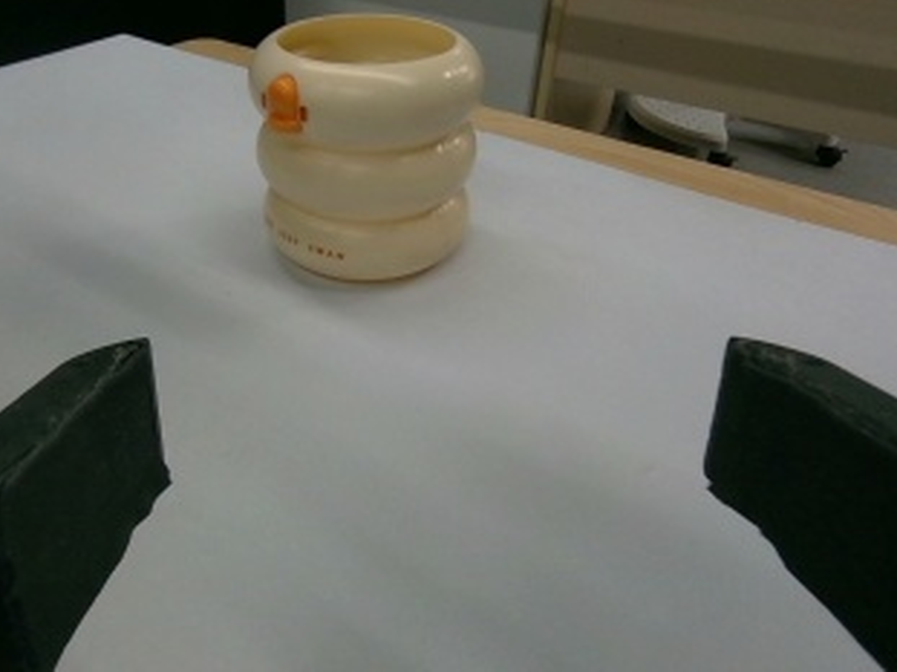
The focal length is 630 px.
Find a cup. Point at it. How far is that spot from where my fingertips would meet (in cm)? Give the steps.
Where the fingertips would meet: at (429, 362), depth ≈ 11.2 cm
Cup: at (367, 142), depth ≈ 25.0 cm
Ahead = object depth - fingertip depth = 25.0 - 11.2 = 13.8 cm
Right of the fingertips ≈ -1.4 cm
Down from the fingertips ≈ -7.9 cm
Distance = √(ahead² + right² + down²) = √(13.8² + (-1.4)² + (-7.9)²) = 16.0 cm
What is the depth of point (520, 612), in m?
0.178
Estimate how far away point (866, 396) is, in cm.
7.6
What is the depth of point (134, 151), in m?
0.413
